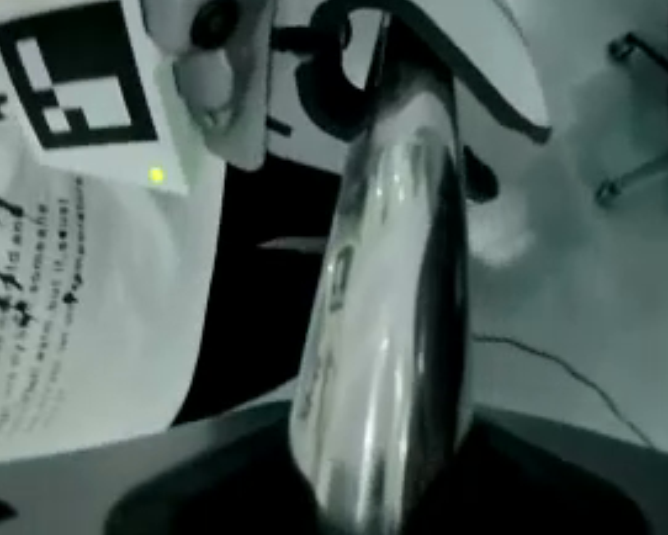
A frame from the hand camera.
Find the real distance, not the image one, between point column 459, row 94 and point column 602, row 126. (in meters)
0.393 m

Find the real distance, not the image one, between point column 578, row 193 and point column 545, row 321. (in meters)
0.346 m

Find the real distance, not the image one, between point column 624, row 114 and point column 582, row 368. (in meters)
0.679 m

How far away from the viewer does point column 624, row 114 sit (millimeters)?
About 727 mm from the camera.

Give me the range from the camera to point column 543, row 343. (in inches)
Roughly 35.1 in.

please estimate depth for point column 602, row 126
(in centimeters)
Its depth is about 75.8 cm.

